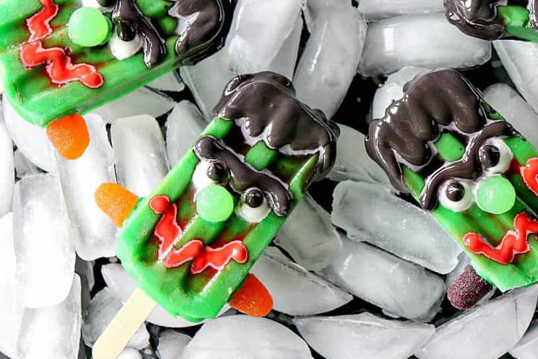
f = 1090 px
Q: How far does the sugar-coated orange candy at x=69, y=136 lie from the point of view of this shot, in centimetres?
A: 47.9cm
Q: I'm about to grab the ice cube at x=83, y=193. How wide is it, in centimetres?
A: 2.4cm
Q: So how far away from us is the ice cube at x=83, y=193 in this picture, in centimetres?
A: 51.3cm
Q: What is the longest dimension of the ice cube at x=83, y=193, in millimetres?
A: 68mm
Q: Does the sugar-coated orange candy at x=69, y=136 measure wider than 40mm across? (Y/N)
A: N
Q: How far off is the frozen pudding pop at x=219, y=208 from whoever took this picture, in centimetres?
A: 45.5cm
